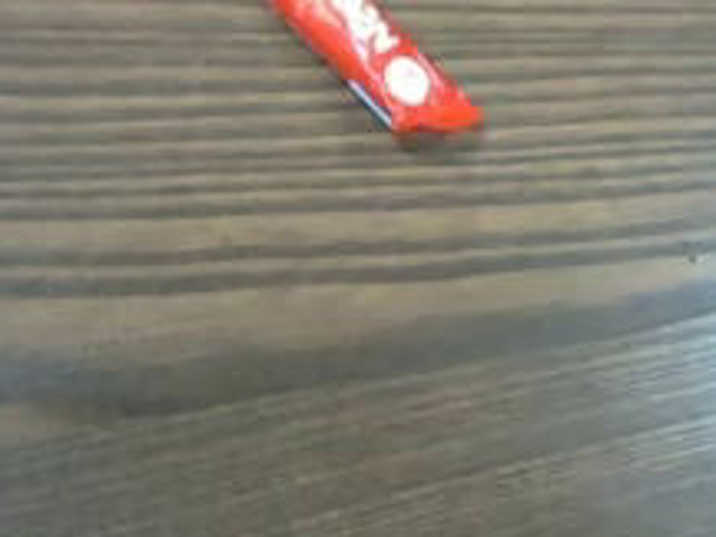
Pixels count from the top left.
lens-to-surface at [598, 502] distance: 31.3 cm.
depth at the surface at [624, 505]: 31.4 cm.
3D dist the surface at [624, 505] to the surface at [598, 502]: 0.9 cm.
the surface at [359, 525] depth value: 29.8 cm.
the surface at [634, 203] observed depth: 35.3 cm.
